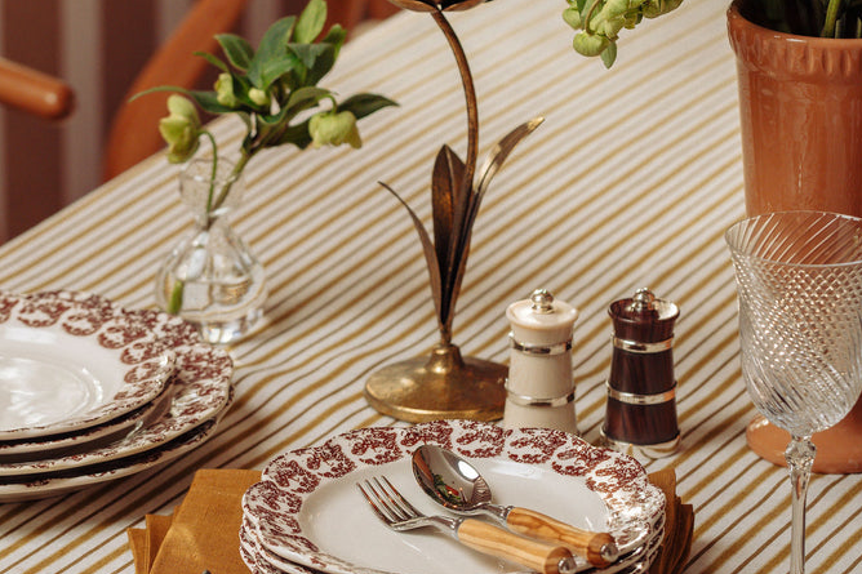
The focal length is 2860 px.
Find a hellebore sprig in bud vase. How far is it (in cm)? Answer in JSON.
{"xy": [270, 97], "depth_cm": 167.5}
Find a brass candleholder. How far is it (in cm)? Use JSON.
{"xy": [449, 203], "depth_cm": 157.5}
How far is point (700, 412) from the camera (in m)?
1.585
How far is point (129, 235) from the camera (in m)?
1.814
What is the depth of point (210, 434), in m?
1.531
